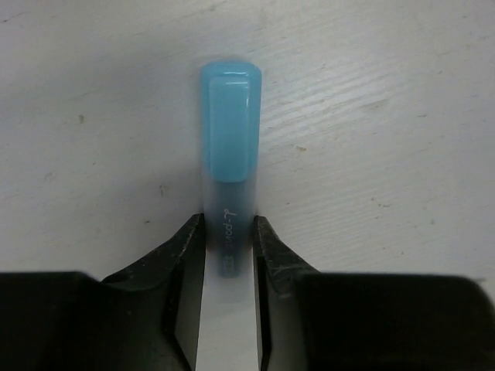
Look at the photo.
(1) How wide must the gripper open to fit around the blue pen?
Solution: 22 millimeters.
